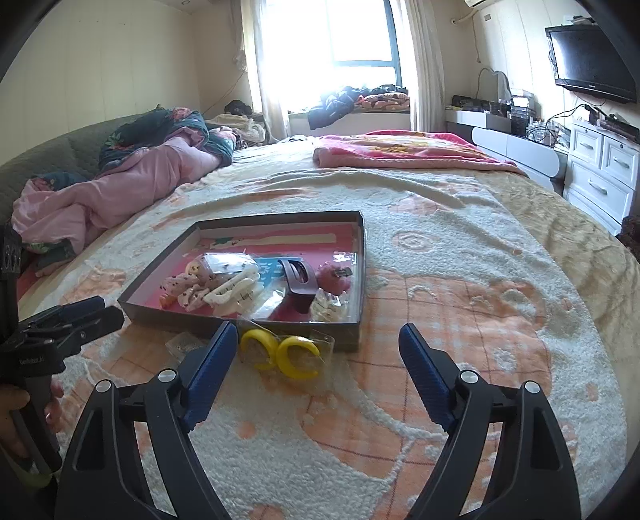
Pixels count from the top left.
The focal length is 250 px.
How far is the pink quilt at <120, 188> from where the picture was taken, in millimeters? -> 645 mm
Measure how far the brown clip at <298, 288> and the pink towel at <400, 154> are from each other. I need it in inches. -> 27.3 in
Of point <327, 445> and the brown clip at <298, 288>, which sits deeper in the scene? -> the brown clip at <298, 288>
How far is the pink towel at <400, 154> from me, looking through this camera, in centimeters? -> 73.2 cm
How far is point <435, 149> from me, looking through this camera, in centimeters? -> 77.0 cm
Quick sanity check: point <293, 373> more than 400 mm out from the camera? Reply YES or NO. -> NO
